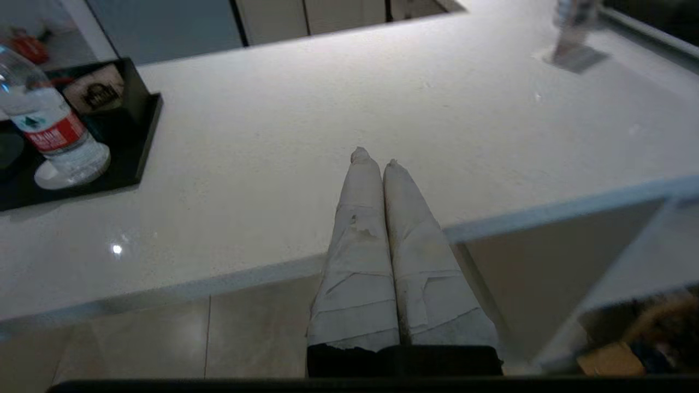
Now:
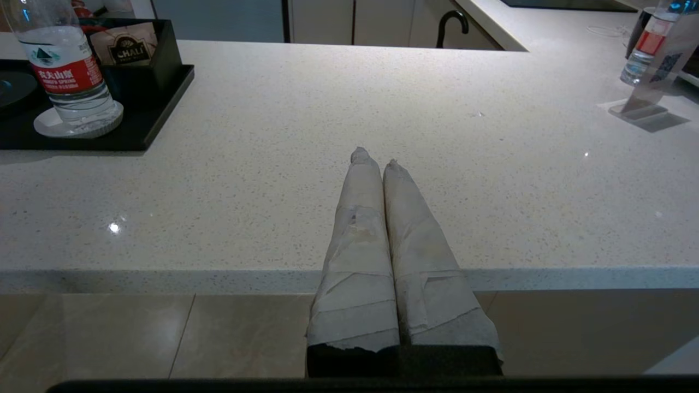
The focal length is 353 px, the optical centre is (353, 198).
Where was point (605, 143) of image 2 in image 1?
[538, 91]
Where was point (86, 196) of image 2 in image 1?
[101, 234]
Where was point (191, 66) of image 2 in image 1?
[158, 95]
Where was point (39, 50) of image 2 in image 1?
[26, 118]
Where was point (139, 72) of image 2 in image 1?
[115, 114]
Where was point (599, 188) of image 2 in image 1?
[534, 135]
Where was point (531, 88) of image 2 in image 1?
[471, 49]
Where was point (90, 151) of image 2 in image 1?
[91, 193]
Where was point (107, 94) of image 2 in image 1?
[92, 139]
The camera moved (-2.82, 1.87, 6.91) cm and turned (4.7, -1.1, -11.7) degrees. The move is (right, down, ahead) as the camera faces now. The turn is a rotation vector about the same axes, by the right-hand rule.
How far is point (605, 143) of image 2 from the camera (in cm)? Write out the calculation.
In image 1: (538, 91)
Lens distortion: small
With the camera's turn undone = (538, 91) rotated by (-4.7, 1.1, 11.7) degrees = (558, 161)
Disparity in x = 558 - 605 = -47 px
Pixels from centre = 558 - 353 = 205 px
Depth = (focal length * move right - pixels from centre * move ahead) / disparity = (353 * (-2.82) - 205 * 6.91) / (-47) = (-995.46 - 1416.55) / (-47) = -2412.01 / (-47) = 51.3 cm
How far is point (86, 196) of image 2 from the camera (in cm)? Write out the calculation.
In image 1: (101, 234)
Lens distortion: small
With the camera's turn undone = (101, 234) rotated by (-4.7, 1.1, 11.7) degrees = (105, 212)
Disparity in x = 105 - 86 = 19 px
Pixels from centre = 105 - 353 = -248 px
Depth = (focal length * move right - pixels from centre * move ahead) / disparity = (353 * (-2.82) - (-248) * 6.91) / 19 = (-995.46 - (-1713.68)) / 19 = 718.22 / 19 = 37.8 cm
